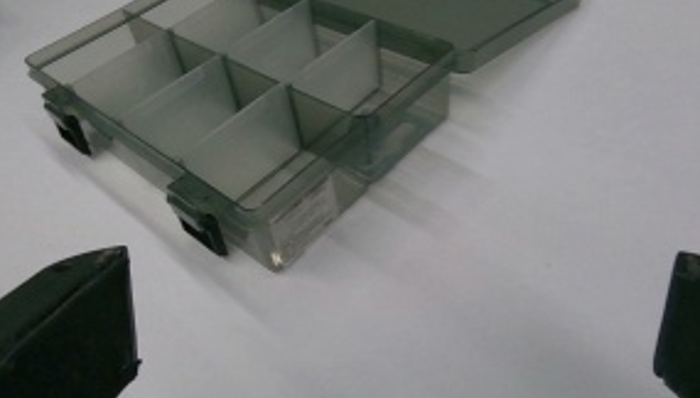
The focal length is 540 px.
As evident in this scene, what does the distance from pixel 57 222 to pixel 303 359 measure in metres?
0.153

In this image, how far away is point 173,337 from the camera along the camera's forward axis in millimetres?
209

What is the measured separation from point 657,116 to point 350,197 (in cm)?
15.6

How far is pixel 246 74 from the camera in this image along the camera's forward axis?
0.265 metres

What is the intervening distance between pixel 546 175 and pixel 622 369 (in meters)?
0.095

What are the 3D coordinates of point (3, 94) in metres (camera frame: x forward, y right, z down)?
(0.355, -0.232, -0.070)

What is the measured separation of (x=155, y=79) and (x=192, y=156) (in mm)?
104

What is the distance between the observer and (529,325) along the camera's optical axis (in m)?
0.195

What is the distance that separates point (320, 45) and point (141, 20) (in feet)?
0.344

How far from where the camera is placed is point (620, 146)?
0.252 m

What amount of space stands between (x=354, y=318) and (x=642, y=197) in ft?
0.438

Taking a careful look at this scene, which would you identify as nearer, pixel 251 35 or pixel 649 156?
pixel 649 156

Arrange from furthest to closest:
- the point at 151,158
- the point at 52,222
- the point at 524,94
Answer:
the point at 524,94, the point at 52,222, the point at 151,158

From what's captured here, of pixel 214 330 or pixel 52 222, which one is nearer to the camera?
pixel 214 330

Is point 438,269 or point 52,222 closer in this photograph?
point 438,269

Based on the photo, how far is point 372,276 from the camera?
0.218m

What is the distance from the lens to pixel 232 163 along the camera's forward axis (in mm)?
241

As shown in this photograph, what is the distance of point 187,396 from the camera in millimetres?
190

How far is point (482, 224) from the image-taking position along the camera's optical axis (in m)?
0.230

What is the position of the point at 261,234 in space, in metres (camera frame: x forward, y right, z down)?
(0.203, -0.034, 0.014)

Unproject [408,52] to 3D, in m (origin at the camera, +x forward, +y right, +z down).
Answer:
(0.275, 0.030, -0.074)

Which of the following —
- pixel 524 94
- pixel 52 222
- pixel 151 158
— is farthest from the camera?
pixel 524 94

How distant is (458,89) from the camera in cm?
29.7
